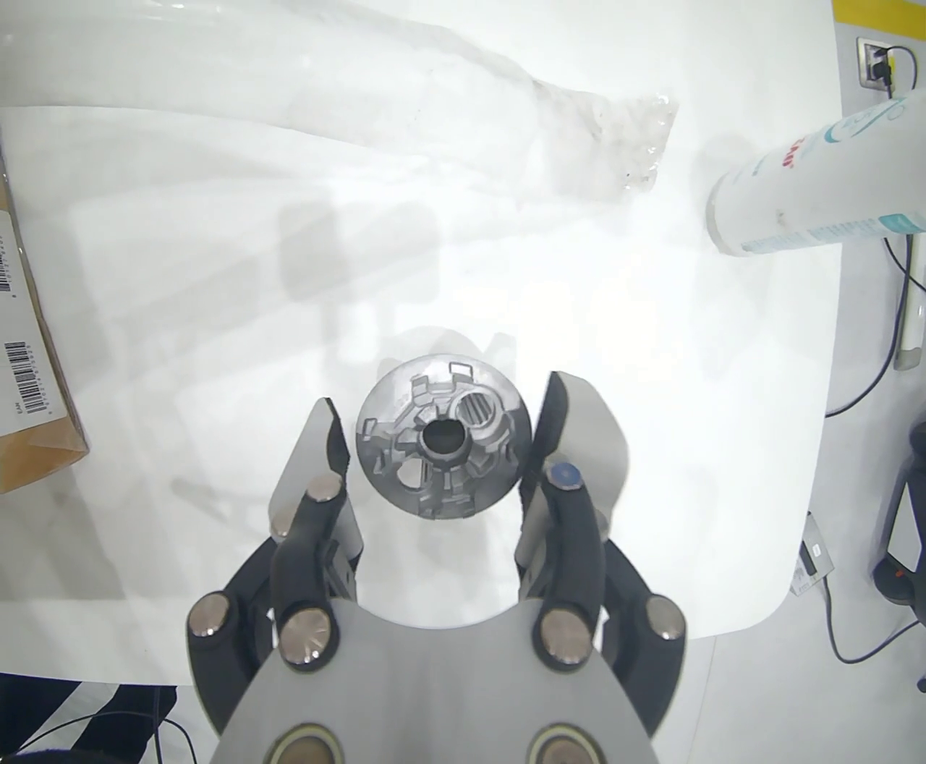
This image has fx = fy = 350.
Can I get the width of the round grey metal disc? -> 54 mm
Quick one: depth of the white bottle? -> 100 mm
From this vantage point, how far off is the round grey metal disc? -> 109 mm
